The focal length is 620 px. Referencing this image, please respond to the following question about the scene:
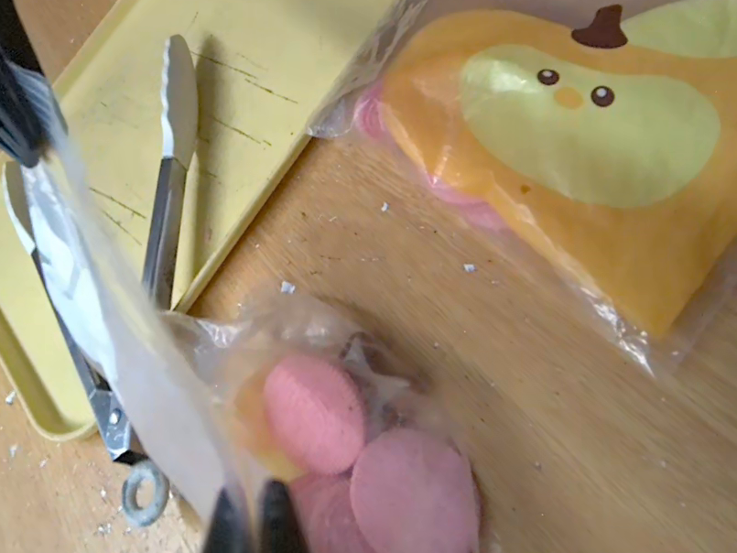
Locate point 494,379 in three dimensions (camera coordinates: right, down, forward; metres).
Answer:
(0.042, 0.032, 0.244)

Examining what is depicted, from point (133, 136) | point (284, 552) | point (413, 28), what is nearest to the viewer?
point (284, 552)

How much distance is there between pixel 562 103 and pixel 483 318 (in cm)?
7.9

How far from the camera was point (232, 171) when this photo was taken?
321 mm

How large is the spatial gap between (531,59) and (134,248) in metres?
0.22

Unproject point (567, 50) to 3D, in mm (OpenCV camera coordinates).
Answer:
(72, -81, 242)

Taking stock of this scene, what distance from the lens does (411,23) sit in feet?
0.88

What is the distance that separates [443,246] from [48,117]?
17.1 cm

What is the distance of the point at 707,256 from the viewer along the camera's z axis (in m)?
0.22

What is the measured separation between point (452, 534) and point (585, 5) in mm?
190

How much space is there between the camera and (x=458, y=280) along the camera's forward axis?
0.855 ft

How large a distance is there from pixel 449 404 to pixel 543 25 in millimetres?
140

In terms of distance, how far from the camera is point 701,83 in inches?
9.13

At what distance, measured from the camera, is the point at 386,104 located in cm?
25.7

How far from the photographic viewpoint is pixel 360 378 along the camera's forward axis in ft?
0.79

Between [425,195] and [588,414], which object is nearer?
[588,414]

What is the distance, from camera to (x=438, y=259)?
0.27m

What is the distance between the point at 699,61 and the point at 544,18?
0.05 metres

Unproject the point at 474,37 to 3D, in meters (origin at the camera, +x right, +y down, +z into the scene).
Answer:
(0.042, -0.090, 0.250)

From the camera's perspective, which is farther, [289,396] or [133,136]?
[133,136]

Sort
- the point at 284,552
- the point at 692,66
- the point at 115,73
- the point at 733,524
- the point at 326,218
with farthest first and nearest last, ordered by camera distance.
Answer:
the point at 115,73
the point at 326,218
the point at 692,66
the point at 733,524
the point at 284,552

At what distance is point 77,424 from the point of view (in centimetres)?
30.2

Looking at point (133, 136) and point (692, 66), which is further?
point (133, 136)
